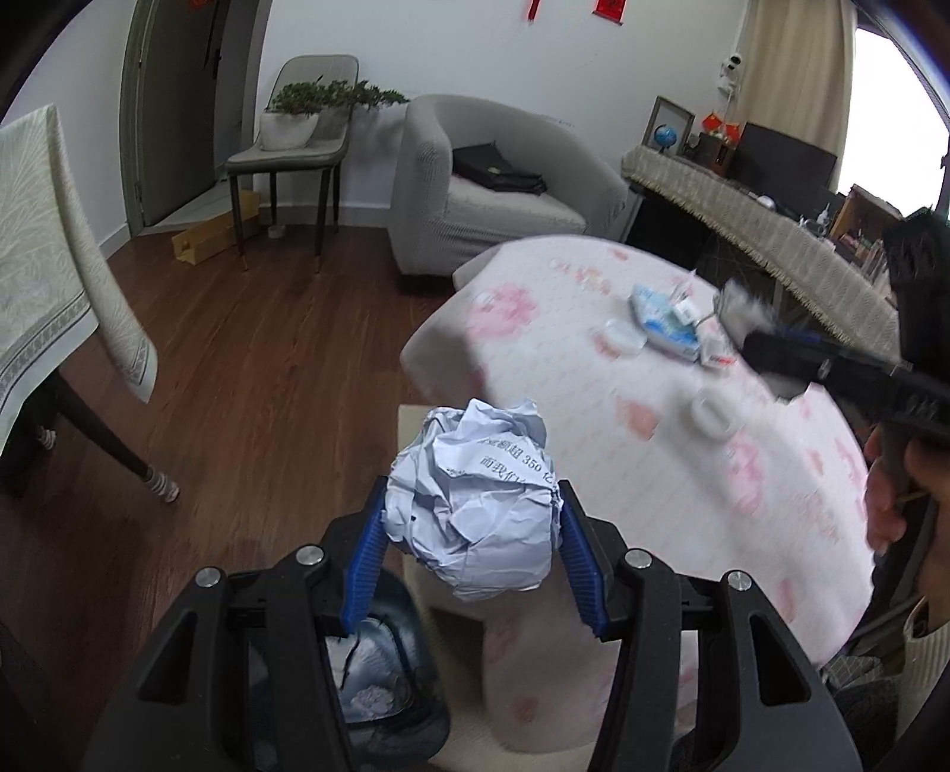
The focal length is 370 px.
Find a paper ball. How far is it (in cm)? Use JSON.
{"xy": [471, 503], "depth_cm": 9.3}
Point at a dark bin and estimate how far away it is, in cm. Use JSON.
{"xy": [381, 683], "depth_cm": 41.2}
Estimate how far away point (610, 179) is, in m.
0.97
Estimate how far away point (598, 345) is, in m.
0.23
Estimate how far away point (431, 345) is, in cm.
25.1
